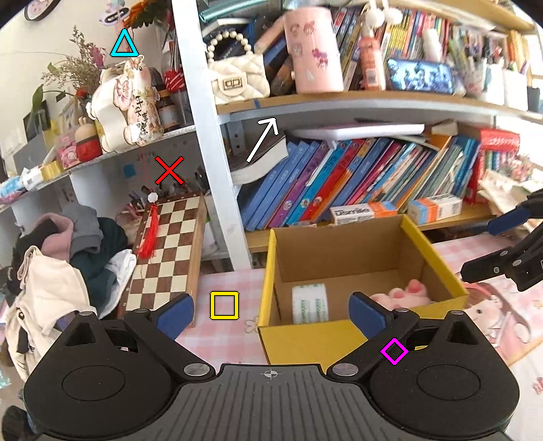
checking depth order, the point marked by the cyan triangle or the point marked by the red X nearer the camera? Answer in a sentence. It looks like the point marked by the cyan triangle is nearer.
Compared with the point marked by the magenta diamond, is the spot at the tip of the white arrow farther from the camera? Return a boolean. true
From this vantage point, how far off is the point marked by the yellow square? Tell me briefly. Roughly 17.5 inches from the viewpoint.
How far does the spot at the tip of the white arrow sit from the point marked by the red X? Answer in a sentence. They're about 13.8 inches apart.
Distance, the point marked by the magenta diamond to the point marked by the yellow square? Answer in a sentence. I'd say 16.0 inches.
